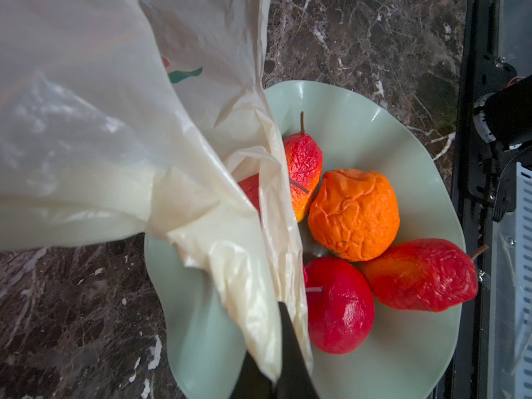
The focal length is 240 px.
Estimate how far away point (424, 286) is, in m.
0.15
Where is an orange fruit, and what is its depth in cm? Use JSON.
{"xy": [354, 218], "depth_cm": 16.7}
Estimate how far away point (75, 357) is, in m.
0.17
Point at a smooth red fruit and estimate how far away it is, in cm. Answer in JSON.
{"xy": [340, 305], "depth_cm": 15.8}
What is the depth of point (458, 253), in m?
0.16
